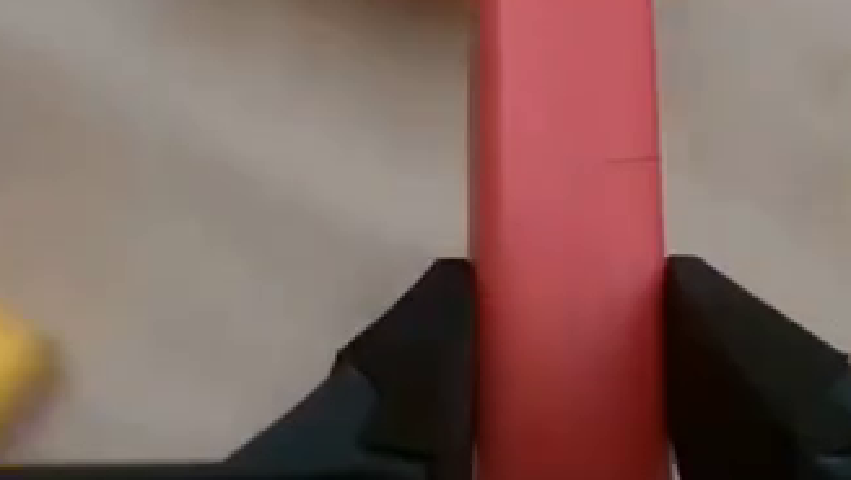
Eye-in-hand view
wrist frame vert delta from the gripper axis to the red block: Up 1.7 centimeters
